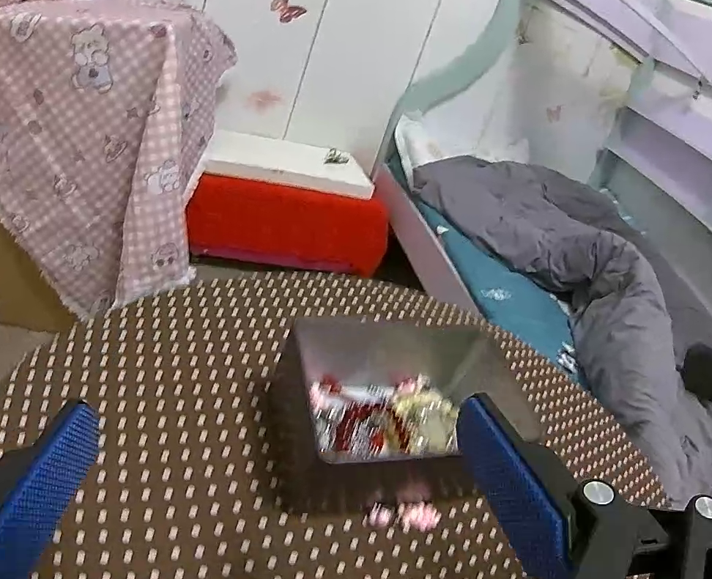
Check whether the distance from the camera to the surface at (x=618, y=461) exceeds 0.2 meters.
Yep
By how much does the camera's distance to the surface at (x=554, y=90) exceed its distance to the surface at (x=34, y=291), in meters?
0.791 meters.
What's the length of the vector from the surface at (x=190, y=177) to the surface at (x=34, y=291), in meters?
I'd say 0.542 meters.
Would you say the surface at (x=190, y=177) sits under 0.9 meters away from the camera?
Nope
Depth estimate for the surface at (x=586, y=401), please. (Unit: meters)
I'd estimate 0.399 meters.
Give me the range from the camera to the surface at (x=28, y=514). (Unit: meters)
0.061 meters.
